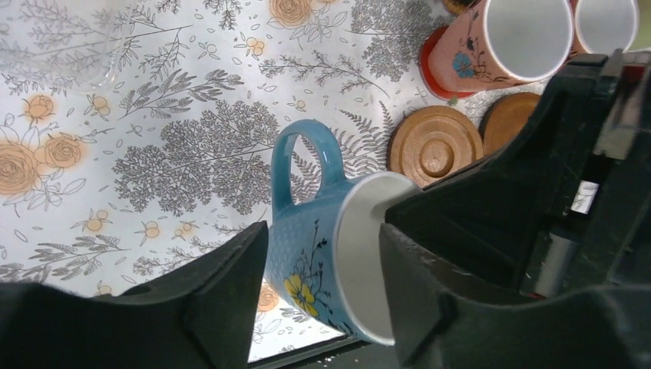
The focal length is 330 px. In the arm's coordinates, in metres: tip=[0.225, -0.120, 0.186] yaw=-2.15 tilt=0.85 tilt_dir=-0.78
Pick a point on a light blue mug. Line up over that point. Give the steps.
Light blue mug: at (324, 269)
Where the gripper would land: (322, 229)
Error right in the image ≈ 0.001 m
Error up in the image ≈ -0.017 m
Image right, in the arm's axes = (cos(yaw), sin(yaw)) = (cos(-2.15), sin(-2.15)) = (-0.547, -0.837)
Image up, in the arm's axes = (-sin(yaw), cos(yaw)) = (0.837, -0.547)
Move = error right × image right + error up × image up = 0.001 × (-0.547, -0.837) + (-0.017) × (0.837, -0.547) = (-0.015, 0.008) m
New position = tip + move = (0.225, -0.120) + (-0.015, 0.008) = (0.210, -0.112) m
Length of the move = √((-0.015)² + 0.008²) = 0.017 m
Lined up before the move (within 0.02 m)? 0.017 < 0.02, so yes
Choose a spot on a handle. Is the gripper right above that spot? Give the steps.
Handle: at (310, 128)
Where the gripper would land: (322, 229)
Error right in the image ≈ -0.002 m
Error up in the image ≈ 0.048 m
Image right, in the arm's axes = (cos(yaw), sin(yaw)) = (cos(-2.15), sin(-2.15)) = (-0.547, -0.837)
Image up, in the arm's axes = (-sin(yaw), cos(yaw)) = (0.837, -0.547)
Move = error right × image right + error up × image up = -0.002 × (-0.547, -0.837) + 0.048 × (0.837, -0.547) = (0.041, -0.025) m
New position = tip + move = (0.225, -0.120) + (0.041, -0.025) = (0.266, -0.145) m
Length of the move = √(0.041² + (-0.025)²) = 0.048 m
Lined up (within 0.02 m)? 0.048 ≥ 0.02, so no
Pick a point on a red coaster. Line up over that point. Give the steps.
Red coaster: at (439, 92)
Where the gripper would land: (322, 229)
Error right in the image ≈ 0.162 m
Error up in the image ≈ 0.110 m
Image right, in the arm's axes = (cos(yaw), sin(yaw)) = (cos(-2.15), sin(-2.15)) = (-0.547, -0.837)
Image up, in the arm's axes = (-sin(yaw), cos(yaw)) = (0.837, -0.547)
Move = error right × image right + error up × image up = 0.162 × (-0.547, -0.837) + 0.110 × (0.837, -0.547) = (0.003, -0.196) m
New position = tip + move = (0.225, -0.120) + (0.003, -0.196) = (0.228, -0.316) m
Length of the move = √(0.003² + (-0.196)²) = 0.196 m
Lined up before the move (within 0.02 m)? 0.196 ≥ 0.02, so no
